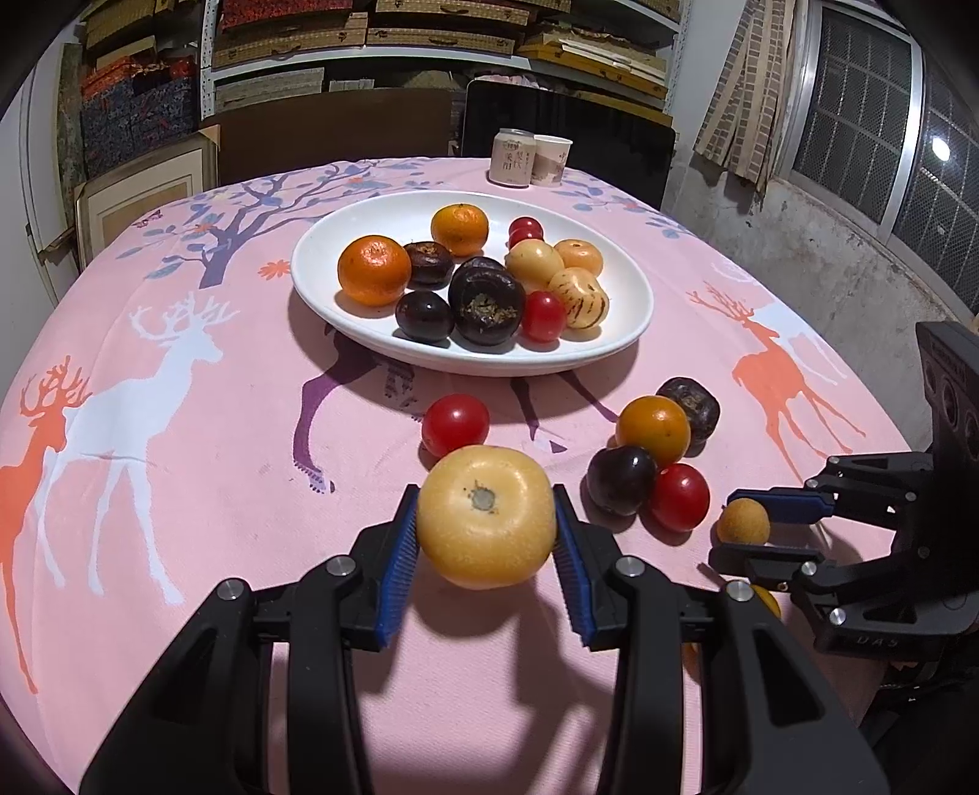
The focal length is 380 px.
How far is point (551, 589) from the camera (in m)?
0.132
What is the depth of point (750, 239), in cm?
117.9
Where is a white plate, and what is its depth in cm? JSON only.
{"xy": [402, 216], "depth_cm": 31.1}
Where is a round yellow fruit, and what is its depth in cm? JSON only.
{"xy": [487, 523], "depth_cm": 9.4}
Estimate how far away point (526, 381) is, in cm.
20.8
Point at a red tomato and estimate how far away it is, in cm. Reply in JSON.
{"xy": [457, 421], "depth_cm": 15.5}
